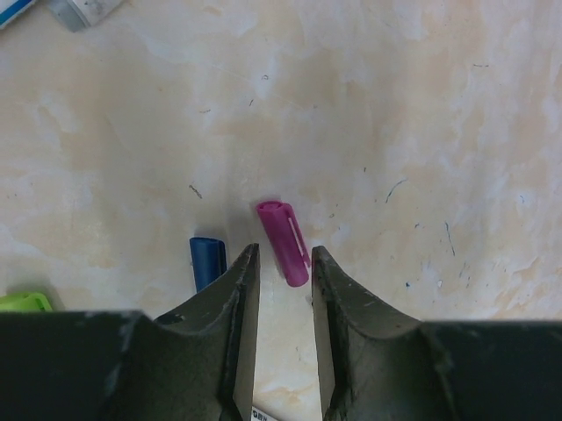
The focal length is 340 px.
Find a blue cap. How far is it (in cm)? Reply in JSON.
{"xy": [207, 250], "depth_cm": 13.8}
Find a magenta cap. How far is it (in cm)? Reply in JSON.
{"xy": [276, 214], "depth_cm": 14.9}
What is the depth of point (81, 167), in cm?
12.4
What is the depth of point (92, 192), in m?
0.127
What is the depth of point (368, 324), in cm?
6.8
